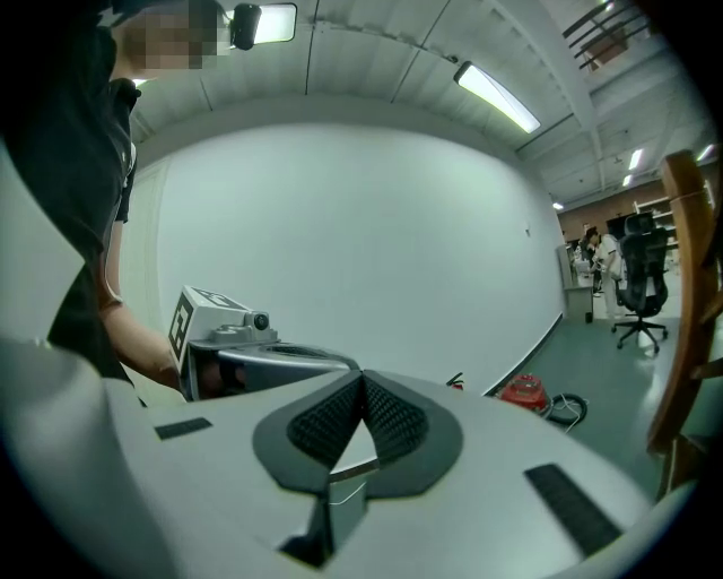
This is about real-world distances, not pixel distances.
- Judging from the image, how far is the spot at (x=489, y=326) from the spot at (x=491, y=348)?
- 7.2 inches
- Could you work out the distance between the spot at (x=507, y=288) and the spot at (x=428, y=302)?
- 34.3 inches
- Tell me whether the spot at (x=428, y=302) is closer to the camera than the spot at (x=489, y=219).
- Yes
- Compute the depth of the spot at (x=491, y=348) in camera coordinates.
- 41.5 inches
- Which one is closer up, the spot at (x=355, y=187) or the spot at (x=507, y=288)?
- The spot at (x=355, y=187)
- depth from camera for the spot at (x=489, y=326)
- 41.8 inches
